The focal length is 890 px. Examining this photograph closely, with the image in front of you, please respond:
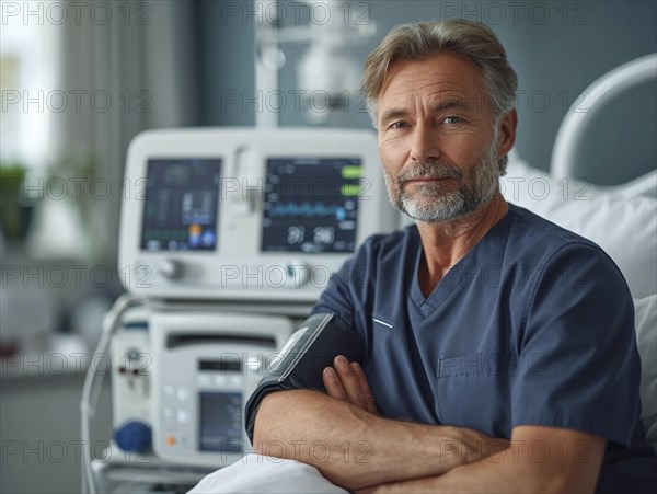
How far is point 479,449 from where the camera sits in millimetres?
1226

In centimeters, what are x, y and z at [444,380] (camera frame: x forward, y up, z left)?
(136, -21, -18)

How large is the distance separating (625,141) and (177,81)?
1.59m

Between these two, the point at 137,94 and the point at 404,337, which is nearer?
the point at 404,337

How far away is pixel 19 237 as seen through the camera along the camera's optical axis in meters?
2.82

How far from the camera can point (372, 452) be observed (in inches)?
49.3

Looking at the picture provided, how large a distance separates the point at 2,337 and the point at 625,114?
72.7 inches

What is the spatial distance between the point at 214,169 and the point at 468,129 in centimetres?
77

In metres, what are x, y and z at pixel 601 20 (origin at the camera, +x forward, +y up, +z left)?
(2.07, 0.53, -0.64)

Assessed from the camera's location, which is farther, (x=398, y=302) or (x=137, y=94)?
(x=137, y=94)

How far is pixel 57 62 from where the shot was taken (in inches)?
111

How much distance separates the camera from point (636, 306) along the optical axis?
1468 millimetres

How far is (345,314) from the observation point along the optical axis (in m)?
1.54

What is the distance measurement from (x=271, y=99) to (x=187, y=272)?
98 cm

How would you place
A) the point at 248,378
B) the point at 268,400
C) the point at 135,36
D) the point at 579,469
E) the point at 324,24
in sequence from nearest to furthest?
the point at 579,469, the point at 268,400, the point at 248,378, the point at 324,24, the point at 135,36

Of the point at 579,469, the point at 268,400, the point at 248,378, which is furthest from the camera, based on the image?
the point at 248,378

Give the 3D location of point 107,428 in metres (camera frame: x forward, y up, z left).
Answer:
(2.64, -0.54, 0.66)

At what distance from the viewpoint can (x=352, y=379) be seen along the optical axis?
1.43 m

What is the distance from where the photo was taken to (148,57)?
3004mm

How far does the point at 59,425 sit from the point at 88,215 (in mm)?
755

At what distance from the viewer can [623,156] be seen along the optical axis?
2.06m

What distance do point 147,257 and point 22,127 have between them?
110 cm

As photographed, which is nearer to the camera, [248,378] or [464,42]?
[464,42]
